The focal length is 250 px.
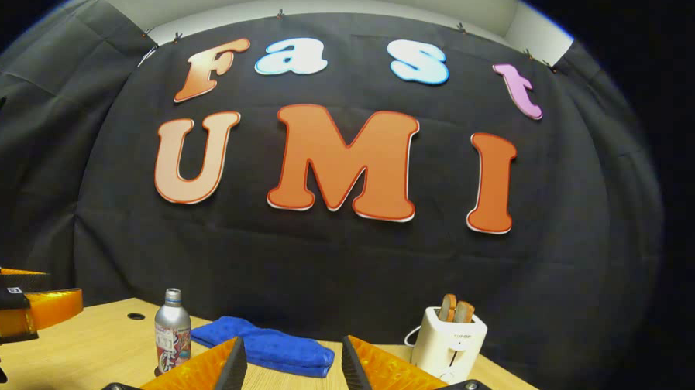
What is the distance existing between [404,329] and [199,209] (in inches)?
27.91

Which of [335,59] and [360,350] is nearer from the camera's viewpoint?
[360,350]

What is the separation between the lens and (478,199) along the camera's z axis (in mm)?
602

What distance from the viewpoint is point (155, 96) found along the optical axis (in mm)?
702

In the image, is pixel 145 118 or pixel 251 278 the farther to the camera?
pixel 145 118

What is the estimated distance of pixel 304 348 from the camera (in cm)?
47.0

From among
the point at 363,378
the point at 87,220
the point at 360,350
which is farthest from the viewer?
the point at 87,220

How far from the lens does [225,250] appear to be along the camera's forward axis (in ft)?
1.985

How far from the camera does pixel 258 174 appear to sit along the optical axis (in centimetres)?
63.3

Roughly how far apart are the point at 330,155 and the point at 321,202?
0.454 ft

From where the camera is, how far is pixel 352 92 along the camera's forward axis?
2.207ft

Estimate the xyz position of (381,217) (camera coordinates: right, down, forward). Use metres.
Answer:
(0.086, 0.060, 0.612)

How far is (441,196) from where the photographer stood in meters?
0.613

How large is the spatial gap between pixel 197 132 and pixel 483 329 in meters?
0.958

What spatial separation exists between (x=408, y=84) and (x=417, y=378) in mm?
771

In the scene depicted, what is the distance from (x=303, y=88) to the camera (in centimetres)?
68.5

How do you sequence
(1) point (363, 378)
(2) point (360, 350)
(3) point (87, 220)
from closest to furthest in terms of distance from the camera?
(1) point (363, 378) → (2) point (360, 350) → (3) point (87, 220)

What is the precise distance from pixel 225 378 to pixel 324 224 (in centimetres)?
54.4

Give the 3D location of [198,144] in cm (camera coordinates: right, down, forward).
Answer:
(-44.4, -19.7, 65.5)

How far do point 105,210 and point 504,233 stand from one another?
133.8 centimetres

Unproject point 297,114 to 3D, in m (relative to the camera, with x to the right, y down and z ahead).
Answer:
(-0.128, -0.262, 0.656)

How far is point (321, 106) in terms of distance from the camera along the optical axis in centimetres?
66.4
